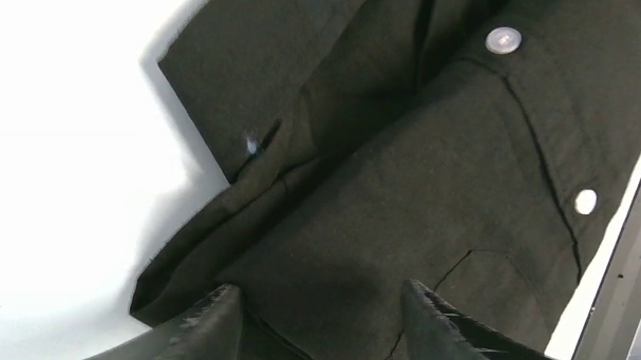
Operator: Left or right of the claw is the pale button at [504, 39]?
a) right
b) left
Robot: a
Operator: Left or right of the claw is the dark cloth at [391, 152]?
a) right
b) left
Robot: a
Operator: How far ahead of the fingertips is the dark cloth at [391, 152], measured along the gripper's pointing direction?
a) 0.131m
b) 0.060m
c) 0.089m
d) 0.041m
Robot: d
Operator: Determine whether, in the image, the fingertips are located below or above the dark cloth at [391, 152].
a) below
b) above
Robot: a
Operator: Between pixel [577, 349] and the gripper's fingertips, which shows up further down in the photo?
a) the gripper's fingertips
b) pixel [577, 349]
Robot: b
